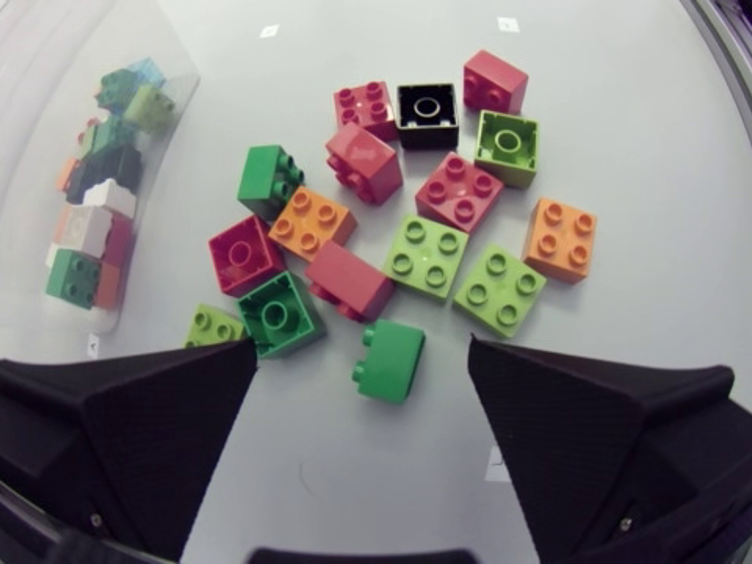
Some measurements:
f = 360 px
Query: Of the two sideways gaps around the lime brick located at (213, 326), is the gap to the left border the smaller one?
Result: Yes
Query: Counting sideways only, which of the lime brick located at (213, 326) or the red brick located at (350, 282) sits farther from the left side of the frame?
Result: The red brick
